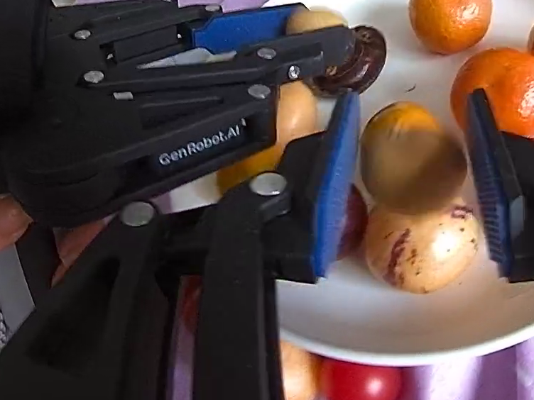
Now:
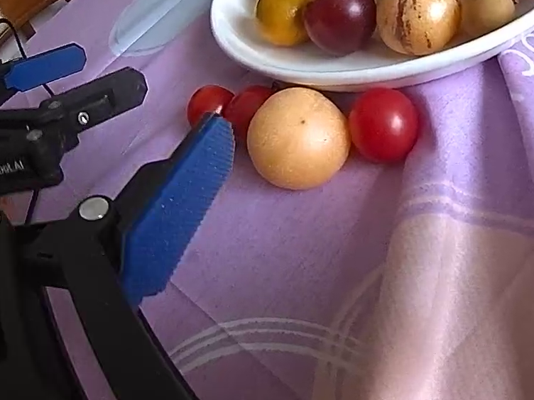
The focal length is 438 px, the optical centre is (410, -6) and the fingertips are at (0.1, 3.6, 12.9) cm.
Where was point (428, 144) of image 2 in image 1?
out of view
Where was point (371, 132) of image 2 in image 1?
[343, 388]
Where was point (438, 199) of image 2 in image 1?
out of view
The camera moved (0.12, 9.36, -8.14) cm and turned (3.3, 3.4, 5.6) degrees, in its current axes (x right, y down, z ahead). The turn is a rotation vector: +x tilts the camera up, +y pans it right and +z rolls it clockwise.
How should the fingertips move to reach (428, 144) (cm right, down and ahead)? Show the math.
Same point in image 1: out of view, so can't triangulate
Depth by eye ≈ 17.4 cm
Right of the camera ≈ 0.8 cm
Down from the camera ≈ 6.2 cm
Offset = (right, down, depth) − fingertips = (0.8, 6.2, 17.4) − (0.1, 3.6, 12.9) = (0.7, 2.6, 4.5) cm
Between the fingers? no
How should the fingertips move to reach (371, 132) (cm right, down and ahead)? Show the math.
Same point in image 1: (343, 388)
Lens distortion: too large to triangulate
Depth by eye ≈ 17.3 cm
Right of the camera ≈ -1.6 cm
Down from the camera ≈ 5.6 cm
Offset = (right, down, depth) − fingertips = (-1.6, 5.6, 17.3) − (0.1, 3.6, 12.9) = (-1.7, 2.0, 4.4) cm
Between the fingers? no
